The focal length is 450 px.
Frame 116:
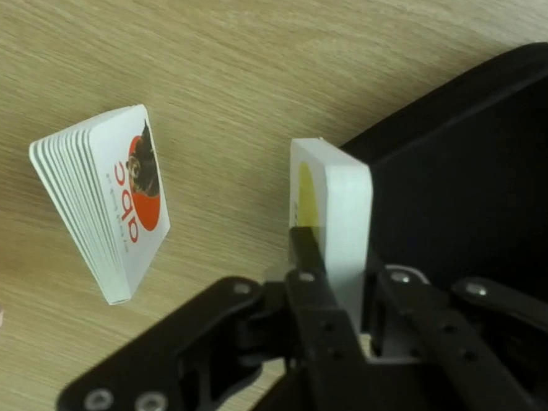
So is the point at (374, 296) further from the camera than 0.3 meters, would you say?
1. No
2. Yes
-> 1
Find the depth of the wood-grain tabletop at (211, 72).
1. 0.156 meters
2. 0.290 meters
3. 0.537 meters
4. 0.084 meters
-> 2
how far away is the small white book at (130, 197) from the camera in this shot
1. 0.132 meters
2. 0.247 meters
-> 2
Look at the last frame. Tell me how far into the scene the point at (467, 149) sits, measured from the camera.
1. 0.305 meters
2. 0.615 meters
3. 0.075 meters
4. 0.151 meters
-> 1
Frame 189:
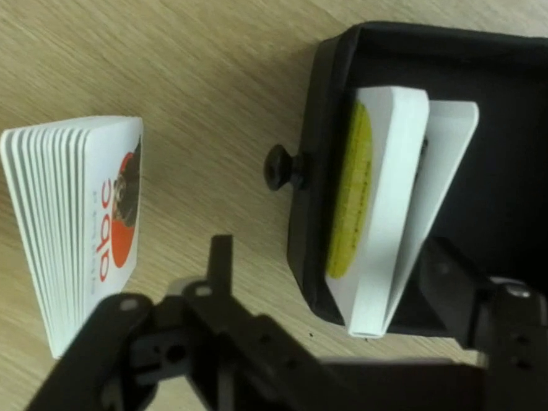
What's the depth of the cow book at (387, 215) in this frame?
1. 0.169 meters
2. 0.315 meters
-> 1
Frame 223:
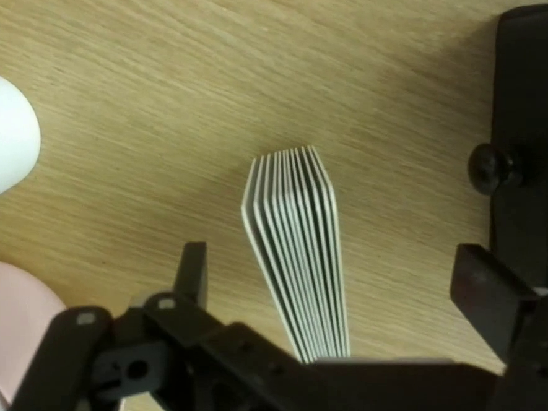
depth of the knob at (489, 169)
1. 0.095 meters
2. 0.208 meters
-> 2
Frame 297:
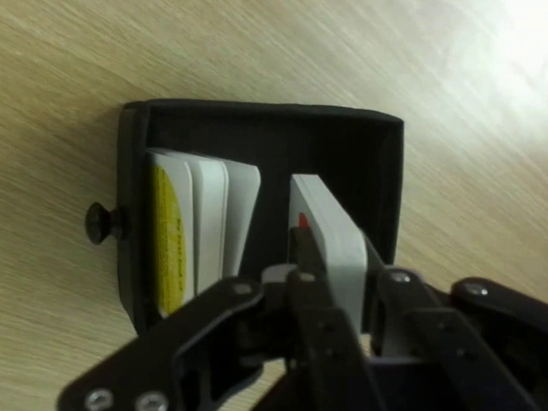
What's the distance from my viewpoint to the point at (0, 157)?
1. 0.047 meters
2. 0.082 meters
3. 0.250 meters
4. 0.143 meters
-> 3
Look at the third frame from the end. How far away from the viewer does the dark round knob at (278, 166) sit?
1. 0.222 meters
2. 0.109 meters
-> 1
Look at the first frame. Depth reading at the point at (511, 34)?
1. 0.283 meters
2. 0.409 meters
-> 1
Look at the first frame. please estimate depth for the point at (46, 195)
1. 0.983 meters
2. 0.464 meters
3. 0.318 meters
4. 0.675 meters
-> 3
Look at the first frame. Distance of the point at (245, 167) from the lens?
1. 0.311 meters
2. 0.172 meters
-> 1
